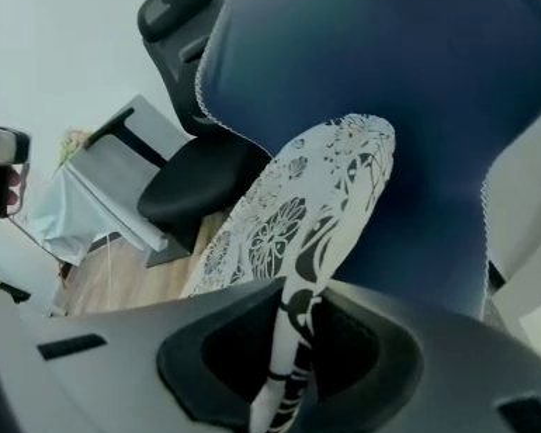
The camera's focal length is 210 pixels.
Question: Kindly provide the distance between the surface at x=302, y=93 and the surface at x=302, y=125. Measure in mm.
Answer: 52 mm

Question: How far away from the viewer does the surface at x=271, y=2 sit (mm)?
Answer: Its depth is about 188 mm.

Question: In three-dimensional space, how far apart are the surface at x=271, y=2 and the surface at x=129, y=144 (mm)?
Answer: Estimated: 796 mm.

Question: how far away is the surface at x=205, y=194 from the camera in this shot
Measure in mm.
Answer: Approximately 565 mm.

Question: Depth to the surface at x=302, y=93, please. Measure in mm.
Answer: Approximately 253 mm.

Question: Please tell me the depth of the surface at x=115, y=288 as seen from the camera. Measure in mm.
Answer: Approximately 1275 mm.

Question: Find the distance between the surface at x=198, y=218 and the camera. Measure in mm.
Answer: The depth is 638 mm.

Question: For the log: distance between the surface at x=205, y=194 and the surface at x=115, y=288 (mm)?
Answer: Approximately 1241 mm.

